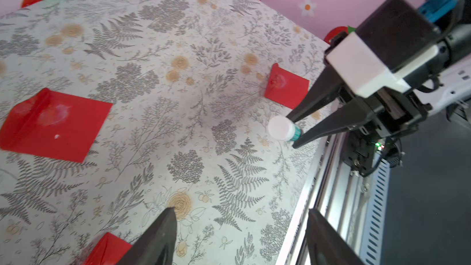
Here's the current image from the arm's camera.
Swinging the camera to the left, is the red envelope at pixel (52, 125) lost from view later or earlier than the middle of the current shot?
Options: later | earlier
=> later
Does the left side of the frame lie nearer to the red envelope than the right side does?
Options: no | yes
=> yes
